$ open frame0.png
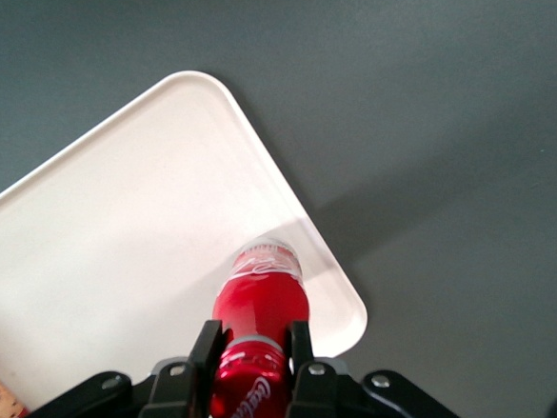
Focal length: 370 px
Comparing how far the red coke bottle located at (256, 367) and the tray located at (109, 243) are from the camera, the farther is the tray.
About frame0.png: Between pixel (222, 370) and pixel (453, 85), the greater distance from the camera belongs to pixel (453, 85).
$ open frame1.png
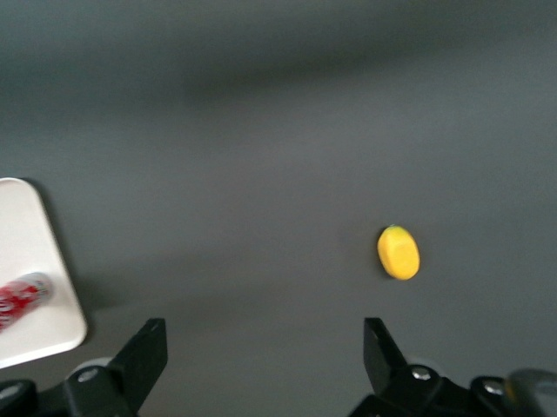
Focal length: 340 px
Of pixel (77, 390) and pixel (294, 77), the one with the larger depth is pixel (294, 77).
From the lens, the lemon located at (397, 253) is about 19 inches away.
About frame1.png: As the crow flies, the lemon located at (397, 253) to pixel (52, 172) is 20 inches.
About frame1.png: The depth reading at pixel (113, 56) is 17 inches.
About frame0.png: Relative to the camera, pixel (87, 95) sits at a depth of 10 inches.
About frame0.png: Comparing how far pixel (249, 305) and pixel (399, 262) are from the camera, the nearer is pixel (249, 305).
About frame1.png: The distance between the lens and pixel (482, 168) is 21 inches.
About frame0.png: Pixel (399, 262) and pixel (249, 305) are 7 inches apart.
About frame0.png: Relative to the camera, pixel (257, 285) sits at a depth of 7 inches.
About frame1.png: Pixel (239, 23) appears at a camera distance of 18 inches.
